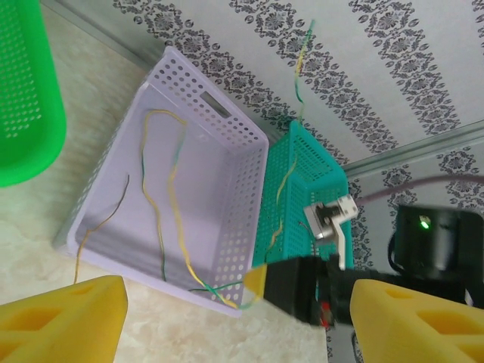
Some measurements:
the green basket at (32,115) side-to-side offset from the fingertips: 20.4 centimeters to the left.
TCP to the green basket at (32,115) along tool axis: 21.9 centimeters.
required vertical TCP shift to the green basket at (32,115), wrist frame: 0.6 centimeters up.
